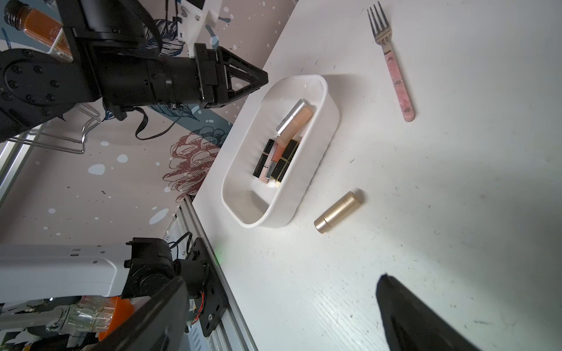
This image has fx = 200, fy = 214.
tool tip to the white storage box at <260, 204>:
0.291m
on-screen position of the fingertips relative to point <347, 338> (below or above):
above
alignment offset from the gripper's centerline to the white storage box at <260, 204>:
left by 0.044m; down by 0.132m
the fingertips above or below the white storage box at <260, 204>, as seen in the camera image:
below
